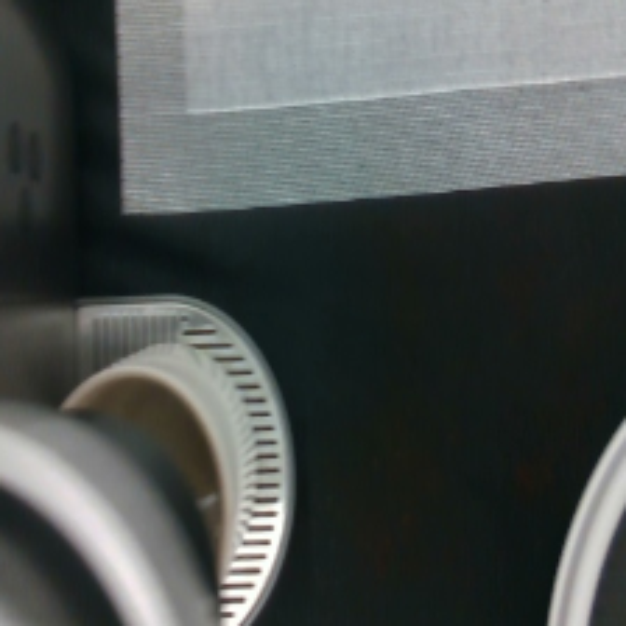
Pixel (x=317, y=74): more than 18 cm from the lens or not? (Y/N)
Y
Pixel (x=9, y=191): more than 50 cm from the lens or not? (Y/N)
N
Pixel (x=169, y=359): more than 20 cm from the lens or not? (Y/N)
Y
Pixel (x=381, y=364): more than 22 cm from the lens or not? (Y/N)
Y
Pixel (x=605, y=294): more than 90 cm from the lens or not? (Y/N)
N
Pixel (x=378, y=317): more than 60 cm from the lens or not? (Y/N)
N
